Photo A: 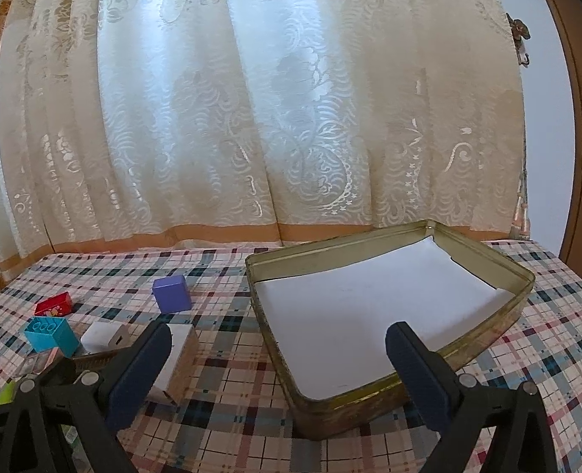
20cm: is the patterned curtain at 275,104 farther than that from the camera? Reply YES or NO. YES
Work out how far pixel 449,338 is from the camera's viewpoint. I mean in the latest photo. 20.1cm.
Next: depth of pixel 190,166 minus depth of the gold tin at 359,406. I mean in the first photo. Around 26.9cm deeper.
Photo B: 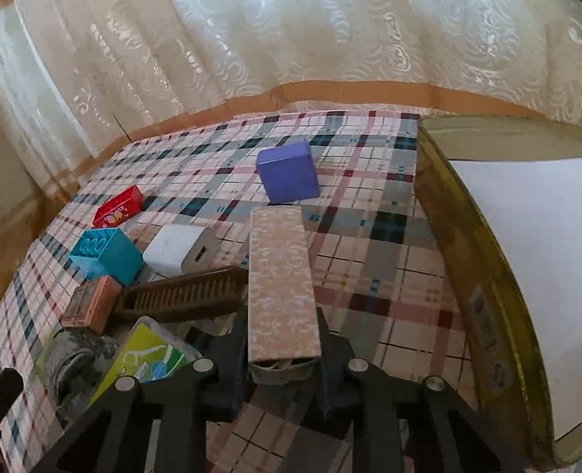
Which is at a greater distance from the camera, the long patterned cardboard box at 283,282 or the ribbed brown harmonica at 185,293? The ribbed brown harmonica is the more distant one.
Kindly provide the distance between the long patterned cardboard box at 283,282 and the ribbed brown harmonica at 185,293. Roughly 7.8cm.
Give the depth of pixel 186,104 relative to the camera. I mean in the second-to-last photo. 35.0cm.
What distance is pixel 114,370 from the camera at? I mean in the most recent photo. Around 10.3cm.
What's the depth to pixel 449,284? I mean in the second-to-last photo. The depth is 28.2cm.
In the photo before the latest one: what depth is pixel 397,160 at 35.7cm.
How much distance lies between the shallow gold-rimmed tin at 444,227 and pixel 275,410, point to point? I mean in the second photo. My estimate is 12.7cm.
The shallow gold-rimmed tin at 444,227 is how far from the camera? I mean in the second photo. Estimated at 12.6cm.
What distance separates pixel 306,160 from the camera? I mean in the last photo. Estimated at 17.1cm.
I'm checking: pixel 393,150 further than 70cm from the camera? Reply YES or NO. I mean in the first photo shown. NO
